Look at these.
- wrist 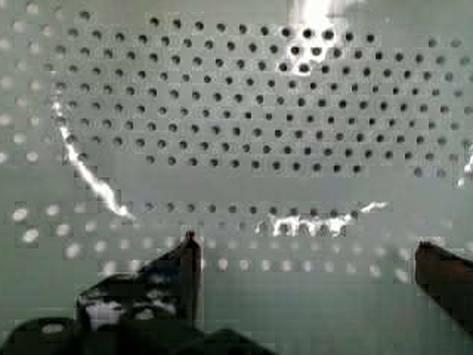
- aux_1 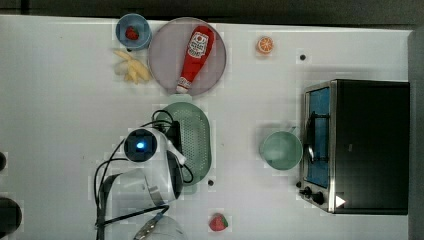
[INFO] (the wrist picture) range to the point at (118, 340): 10.2 cm
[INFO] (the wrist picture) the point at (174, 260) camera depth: 13.6 cm
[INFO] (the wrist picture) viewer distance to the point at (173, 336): 9.4 cm
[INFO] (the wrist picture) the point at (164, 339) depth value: 9.3 cm
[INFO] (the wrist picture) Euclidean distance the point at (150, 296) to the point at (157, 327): 1.6 cm
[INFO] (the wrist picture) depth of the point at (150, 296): 11.3 cm
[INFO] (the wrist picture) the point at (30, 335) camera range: 9.4 cm
